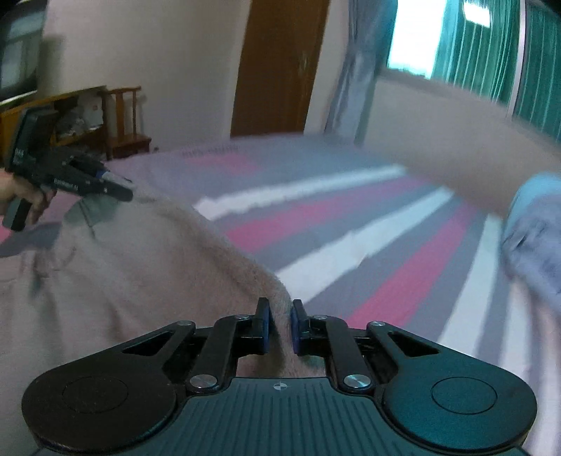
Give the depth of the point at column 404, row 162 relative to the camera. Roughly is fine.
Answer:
It's about 47 inches away.
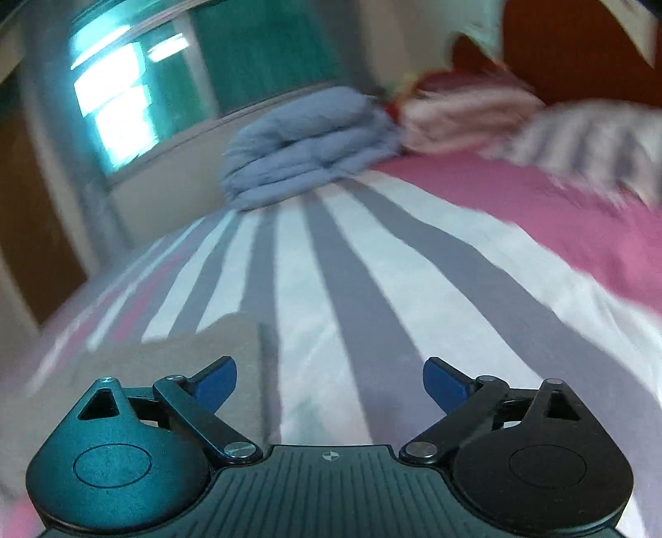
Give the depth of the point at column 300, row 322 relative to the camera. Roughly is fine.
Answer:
It's about 10 inches away.
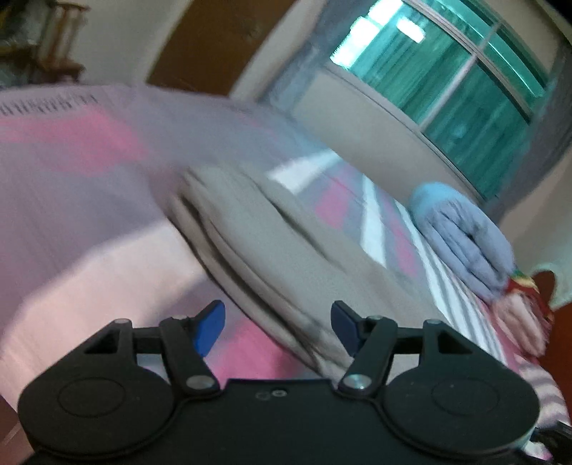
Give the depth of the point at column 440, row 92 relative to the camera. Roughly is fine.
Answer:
It's about 52 inches away.
